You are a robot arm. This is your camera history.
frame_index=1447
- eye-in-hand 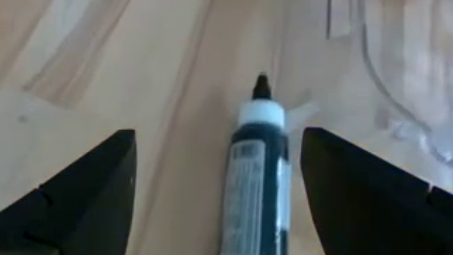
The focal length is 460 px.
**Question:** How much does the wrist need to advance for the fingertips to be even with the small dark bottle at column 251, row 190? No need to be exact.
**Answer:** That'd be 109 mm.

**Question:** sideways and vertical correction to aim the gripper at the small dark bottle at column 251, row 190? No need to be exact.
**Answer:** Translate 23 mm right and 86 mm down.

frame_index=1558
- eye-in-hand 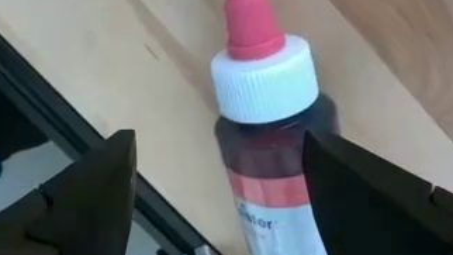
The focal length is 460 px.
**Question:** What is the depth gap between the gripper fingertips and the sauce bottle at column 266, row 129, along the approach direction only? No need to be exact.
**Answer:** 11 mm along the approach axis.

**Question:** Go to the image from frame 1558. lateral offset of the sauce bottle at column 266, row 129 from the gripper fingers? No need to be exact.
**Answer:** Should be 10 mm right.

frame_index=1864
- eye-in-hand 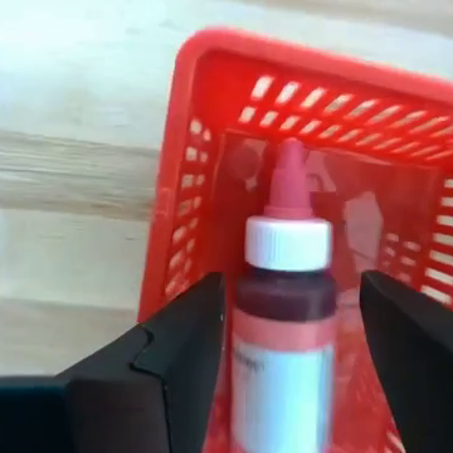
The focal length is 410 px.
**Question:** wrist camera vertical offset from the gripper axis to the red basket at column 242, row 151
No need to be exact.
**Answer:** Moving 28 mm up aligns it.

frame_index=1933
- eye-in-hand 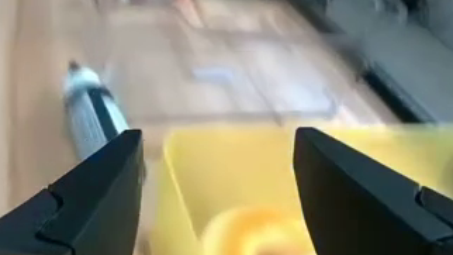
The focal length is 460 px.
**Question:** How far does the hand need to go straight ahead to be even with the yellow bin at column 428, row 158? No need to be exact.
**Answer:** Roughly 197 mm ahead of the tips.

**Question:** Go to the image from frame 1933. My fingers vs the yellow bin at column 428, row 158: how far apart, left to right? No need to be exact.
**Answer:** Something like 166 mm right.

